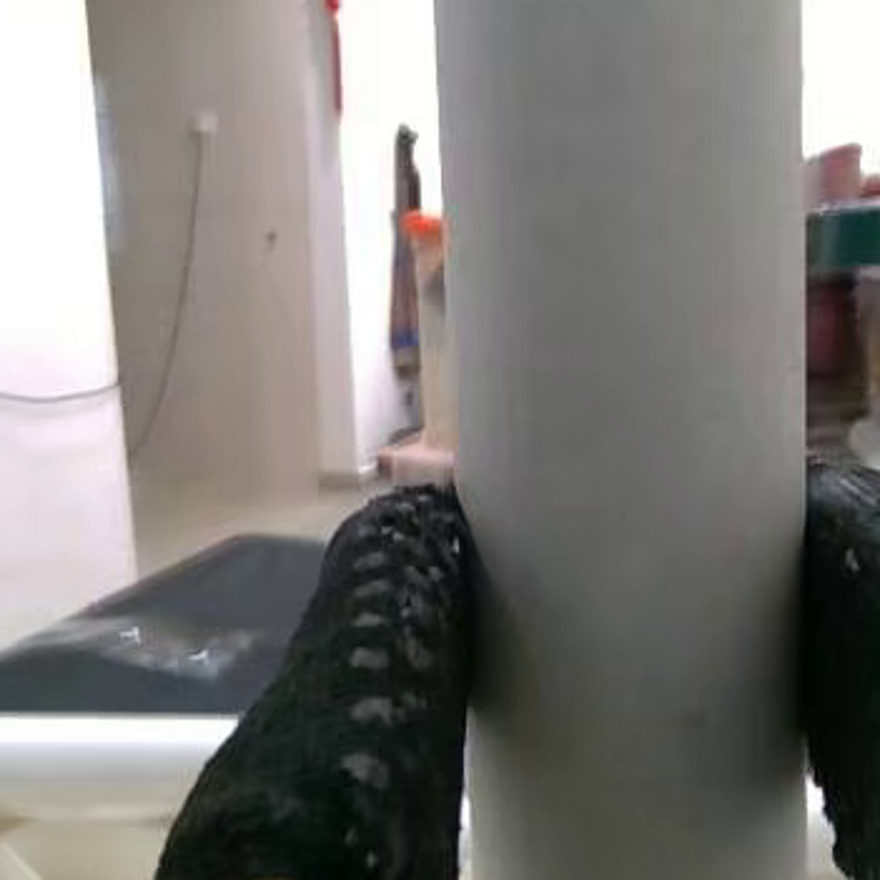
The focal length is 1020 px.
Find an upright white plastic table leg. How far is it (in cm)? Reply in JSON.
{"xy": [615, 369], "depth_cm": 7.9}
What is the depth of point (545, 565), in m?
0.084
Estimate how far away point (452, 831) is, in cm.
6.9
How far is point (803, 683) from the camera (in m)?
0.088
